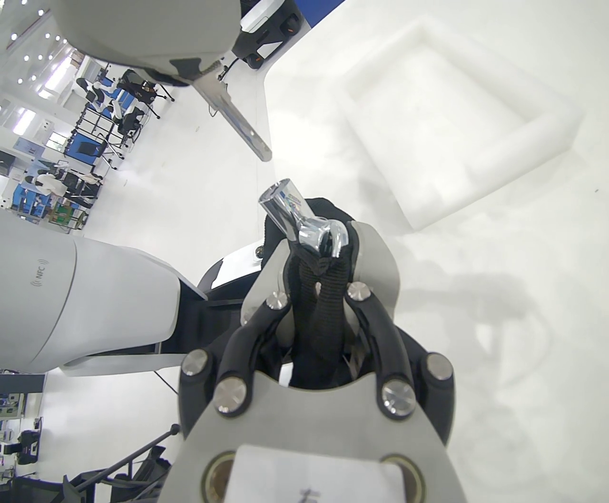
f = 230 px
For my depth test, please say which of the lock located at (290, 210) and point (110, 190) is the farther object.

point (110, 190)

